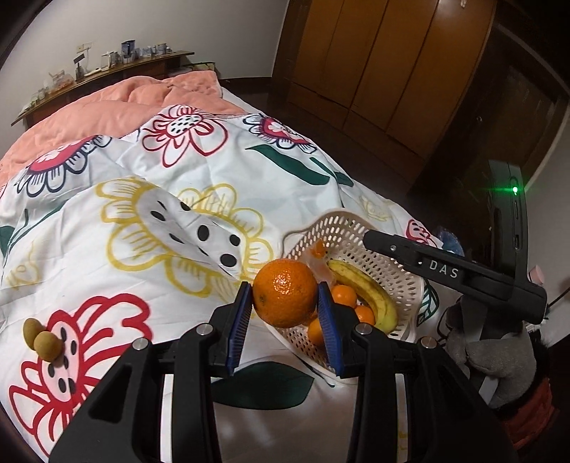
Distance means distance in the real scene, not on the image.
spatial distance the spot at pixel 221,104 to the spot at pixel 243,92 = 102.8 inches
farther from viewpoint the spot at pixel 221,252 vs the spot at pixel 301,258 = the spot at pixel 221,252
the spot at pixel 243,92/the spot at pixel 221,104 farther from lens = the spot at pixel 243,92
